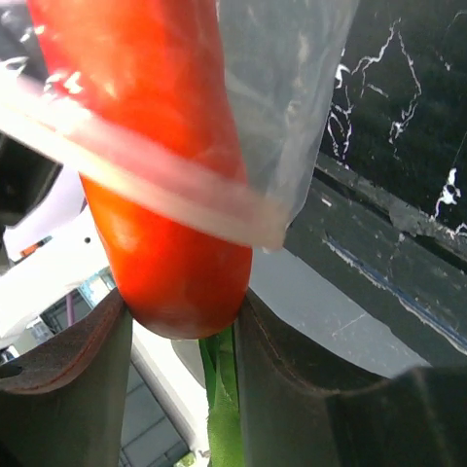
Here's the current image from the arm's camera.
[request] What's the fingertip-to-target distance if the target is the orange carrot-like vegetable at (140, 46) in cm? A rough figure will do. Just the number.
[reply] 10
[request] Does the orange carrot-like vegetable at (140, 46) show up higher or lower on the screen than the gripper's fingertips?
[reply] higher
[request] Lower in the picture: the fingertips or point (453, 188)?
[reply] the fingertips
